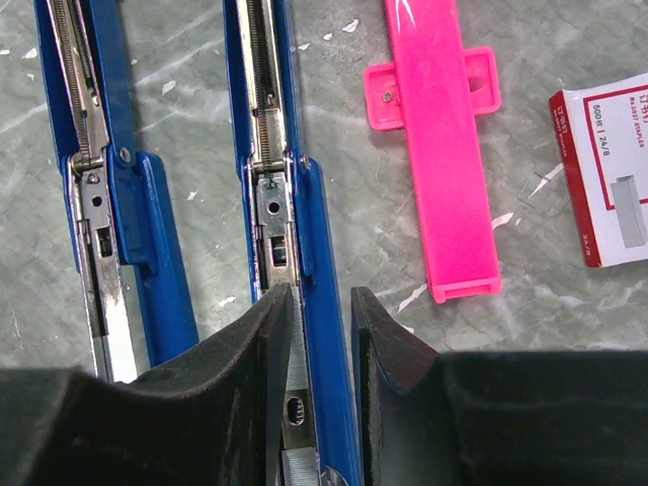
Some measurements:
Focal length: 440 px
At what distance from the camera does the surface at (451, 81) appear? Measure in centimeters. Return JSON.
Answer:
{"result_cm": 15.8}
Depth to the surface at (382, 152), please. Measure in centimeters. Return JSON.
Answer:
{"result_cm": 17.9}
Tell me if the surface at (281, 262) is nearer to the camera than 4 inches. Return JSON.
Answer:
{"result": false}
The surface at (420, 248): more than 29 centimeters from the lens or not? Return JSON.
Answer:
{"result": false}
